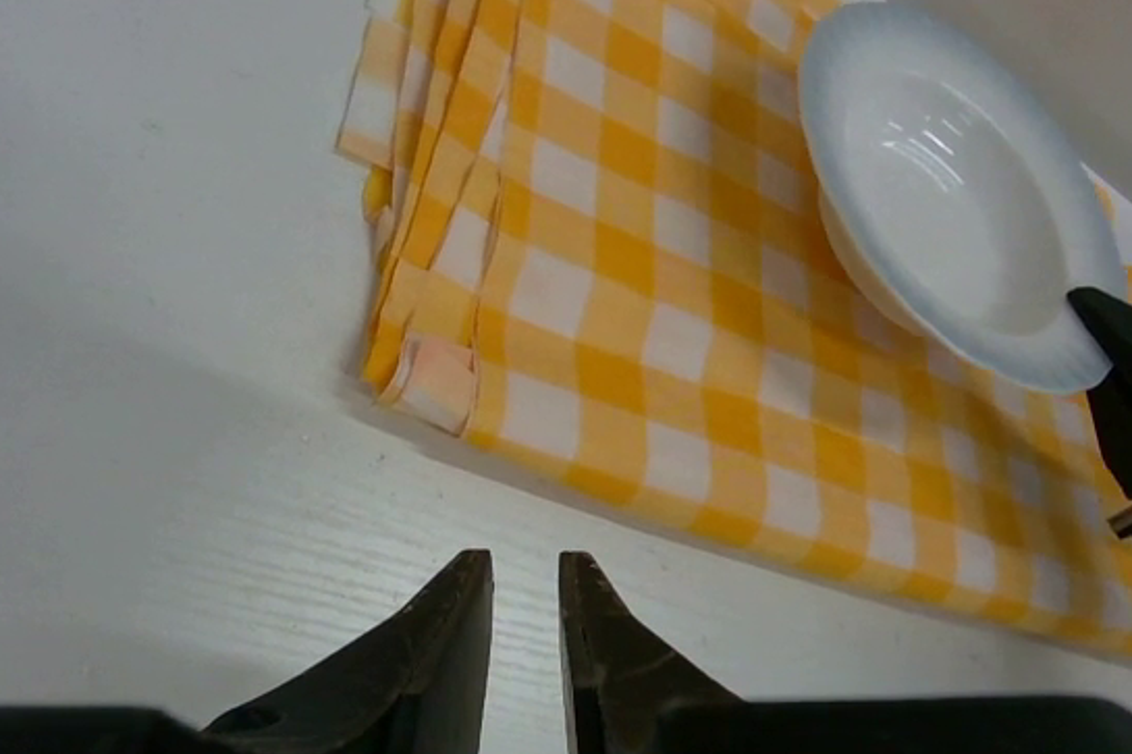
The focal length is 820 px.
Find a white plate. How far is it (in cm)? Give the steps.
Position in the image: (962, 214)
Opposite edges: (831, 15), (1081, 390)
Apparent size = √((1081 − 831)² + (390 − 15)²) = 451 px
True size ≈ 17.6 cm
Distance from the camera = focal length × true size / apparent size = 820 × 17.6 / 451 = 32.0 cm
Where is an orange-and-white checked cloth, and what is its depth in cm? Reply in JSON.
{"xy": [615, 304], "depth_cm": 28.0}
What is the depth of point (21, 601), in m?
0.189
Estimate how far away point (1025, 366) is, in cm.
30.5
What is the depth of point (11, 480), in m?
0.194
